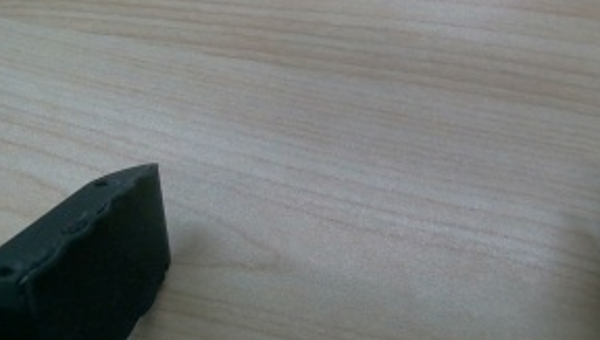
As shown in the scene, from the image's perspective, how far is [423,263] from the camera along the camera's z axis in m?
0.10

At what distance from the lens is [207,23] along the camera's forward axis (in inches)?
5.09

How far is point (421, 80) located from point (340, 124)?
2.5 centimetres

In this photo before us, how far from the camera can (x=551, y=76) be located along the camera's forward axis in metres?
0.11

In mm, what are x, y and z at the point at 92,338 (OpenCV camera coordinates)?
(-30, 24, 70)

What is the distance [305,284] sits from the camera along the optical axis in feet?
0.32

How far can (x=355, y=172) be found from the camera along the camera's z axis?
107mm

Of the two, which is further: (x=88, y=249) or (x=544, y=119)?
(x=544, y=119)

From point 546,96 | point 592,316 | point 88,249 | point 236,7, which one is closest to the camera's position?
point 88,249

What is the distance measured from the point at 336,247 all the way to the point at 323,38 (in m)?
0.06

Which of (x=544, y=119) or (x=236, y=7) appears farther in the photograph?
(x=236, y=7)

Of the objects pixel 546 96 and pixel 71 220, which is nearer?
pixel 71 220

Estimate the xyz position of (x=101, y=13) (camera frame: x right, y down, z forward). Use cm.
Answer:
(-5.6, -4.5, 13.4)

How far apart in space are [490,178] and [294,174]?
0.151 feet

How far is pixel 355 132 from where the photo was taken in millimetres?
111

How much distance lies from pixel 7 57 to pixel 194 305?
8.9cm

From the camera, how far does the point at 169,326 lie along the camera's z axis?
97mm

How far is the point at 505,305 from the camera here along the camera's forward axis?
91 mm

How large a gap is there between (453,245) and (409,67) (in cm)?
4.8

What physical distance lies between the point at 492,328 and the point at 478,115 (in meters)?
0.05

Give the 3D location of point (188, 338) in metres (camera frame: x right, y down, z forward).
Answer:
(-0.022, 0.034, 0.096)

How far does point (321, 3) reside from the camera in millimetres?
129

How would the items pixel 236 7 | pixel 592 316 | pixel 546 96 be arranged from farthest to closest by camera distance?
pixel 236 7 → pixel 546 96 → pixel 592 316
